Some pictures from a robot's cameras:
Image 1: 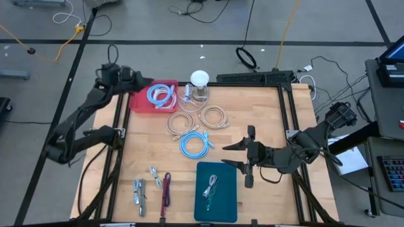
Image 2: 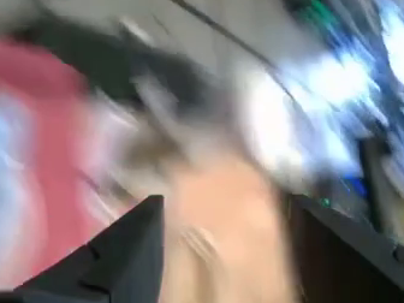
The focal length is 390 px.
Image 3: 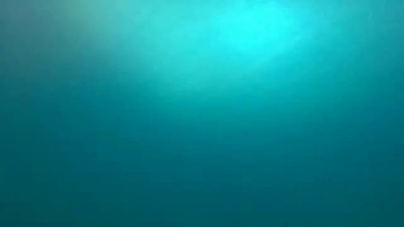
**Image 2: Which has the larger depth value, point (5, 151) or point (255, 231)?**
point (255, 231)

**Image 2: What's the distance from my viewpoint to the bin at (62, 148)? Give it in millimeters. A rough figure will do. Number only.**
288

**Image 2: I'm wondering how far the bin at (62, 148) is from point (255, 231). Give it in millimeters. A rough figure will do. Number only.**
451

